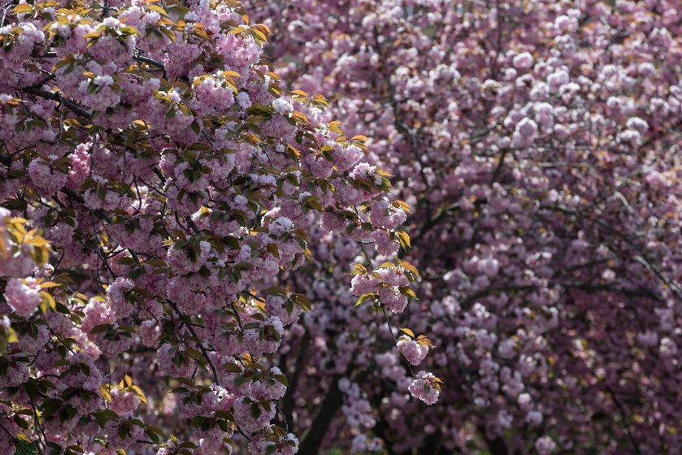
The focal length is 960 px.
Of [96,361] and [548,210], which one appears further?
[548,210]

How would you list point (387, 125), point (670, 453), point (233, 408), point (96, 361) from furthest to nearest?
point (670, 453)
point (387, 125)
point (96, 361)
point (233, 408)

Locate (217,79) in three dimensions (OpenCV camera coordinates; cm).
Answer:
(-62, -75, 482)

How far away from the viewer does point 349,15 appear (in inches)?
497

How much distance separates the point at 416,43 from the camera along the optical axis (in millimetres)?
11992

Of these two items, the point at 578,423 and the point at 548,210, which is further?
the point at 578,423

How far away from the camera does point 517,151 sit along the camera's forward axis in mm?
11249

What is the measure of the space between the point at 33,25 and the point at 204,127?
0.98 meters

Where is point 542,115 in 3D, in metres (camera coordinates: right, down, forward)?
(2.13, -1.18, 10.13)

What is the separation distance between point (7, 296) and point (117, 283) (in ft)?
2.99

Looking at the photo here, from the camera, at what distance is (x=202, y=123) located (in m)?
4.87

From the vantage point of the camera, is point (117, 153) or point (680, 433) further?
point (680, 433)

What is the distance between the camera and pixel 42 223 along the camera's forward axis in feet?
16.4

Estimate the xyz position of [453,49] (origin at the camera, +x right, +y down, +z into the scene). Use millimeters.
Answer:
(1513, -2379, 12837)

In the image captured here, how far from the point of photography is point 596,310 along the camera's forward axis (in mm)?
12567

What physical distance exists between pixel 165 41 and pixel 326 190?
3.81 feet

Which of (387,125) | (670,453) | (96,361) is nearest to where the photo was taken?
(96,361)

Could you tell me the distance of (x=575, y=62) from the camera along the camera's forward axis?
12.4 meters

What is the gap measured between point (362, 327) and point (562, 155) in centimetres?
335

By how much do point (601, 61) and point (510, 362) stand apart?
4582mm

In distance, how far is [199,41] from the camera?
5243 millimetres

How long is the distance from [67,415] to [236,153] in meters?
1.57

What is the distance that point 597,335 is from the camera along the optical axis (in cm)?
1314
